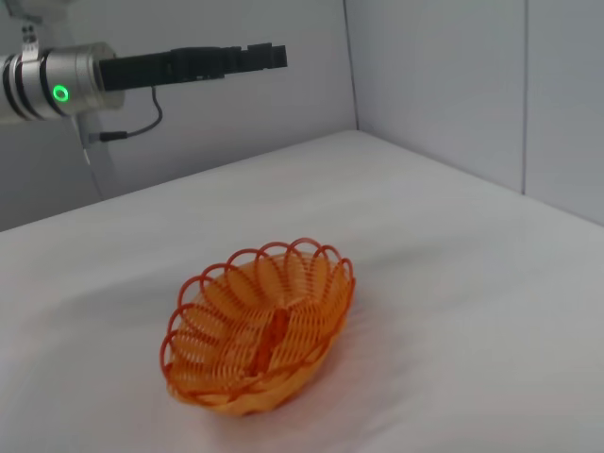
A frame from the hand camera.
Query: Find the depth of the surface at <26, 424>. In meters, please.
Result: approx. 0.417 meters
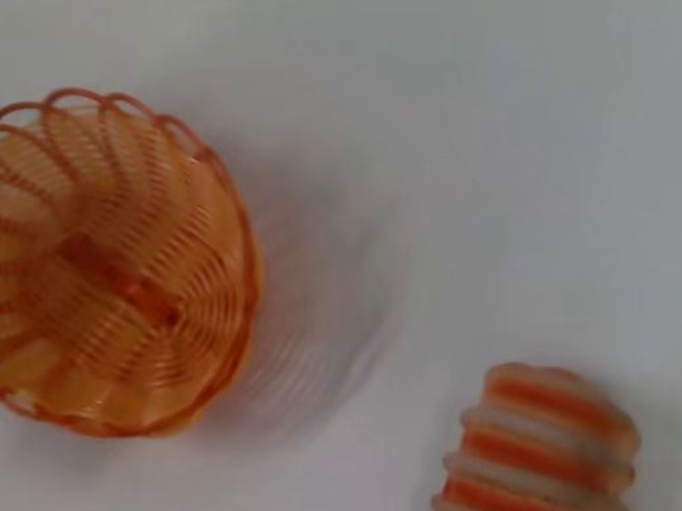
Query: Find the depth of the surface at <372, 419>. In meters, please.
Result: approx. 0.314 meters
